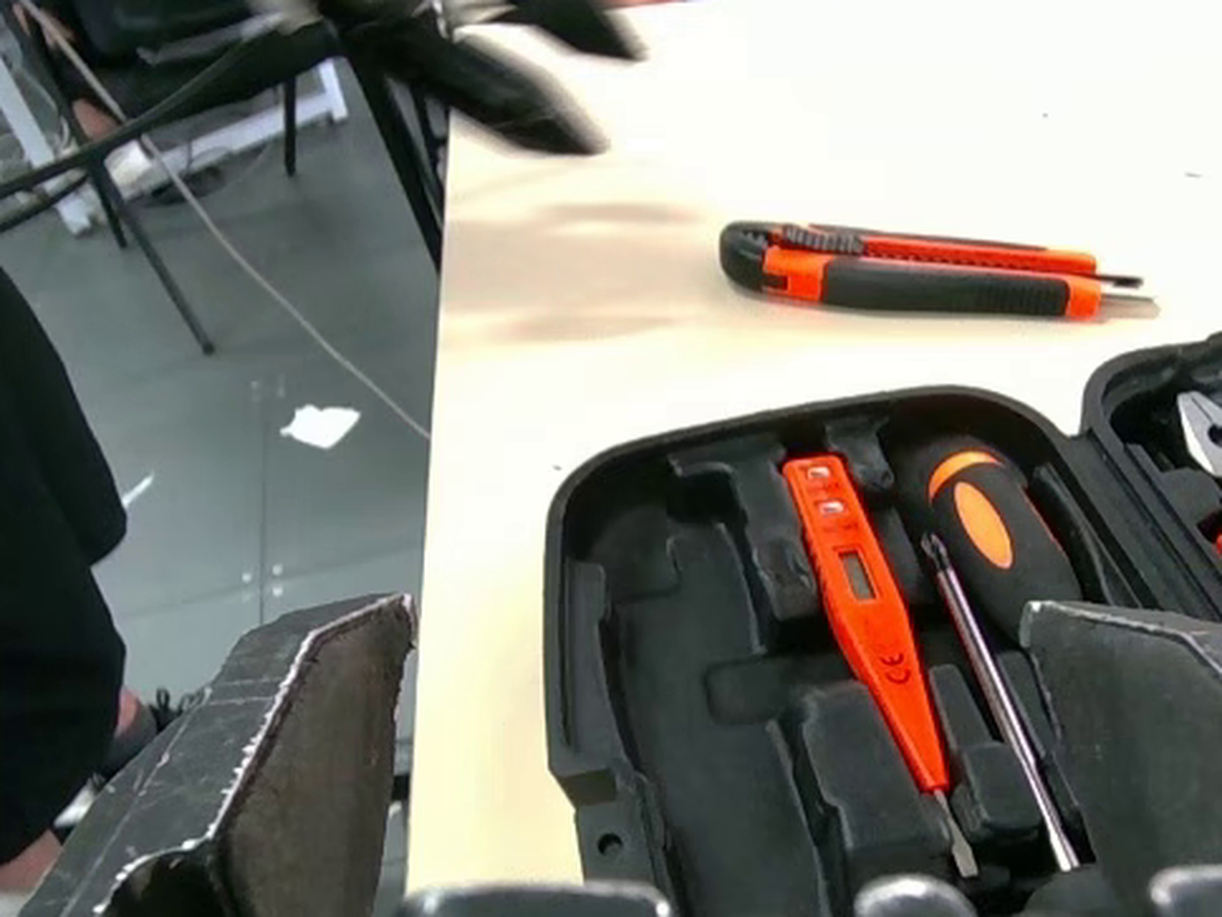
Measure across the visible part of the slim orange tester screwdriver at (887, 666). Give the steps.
True size ≈ 1.5 cm
Edges: (859, 677), (918, 655)
Size in pixels = √((918 − 859)² + (677 − 655)²) = 63 px
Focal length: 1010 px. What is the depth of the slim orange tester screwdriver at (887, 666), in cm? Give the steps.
Distance = focal length × true size ÷ size in pixels = 1010 × 1.5 ÷ 63 = 24.0 cm
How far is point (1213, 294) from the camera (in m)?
0.350
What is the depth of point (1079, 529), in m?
0.254
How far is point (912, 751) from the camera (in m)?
0.217
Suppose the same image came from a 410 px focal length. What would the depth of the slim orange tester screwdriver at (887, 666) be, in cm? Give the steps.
Distance = focal length × true size ÷ size in pixels = 410 × 1.5 ÷ 63 = 9.8 cm
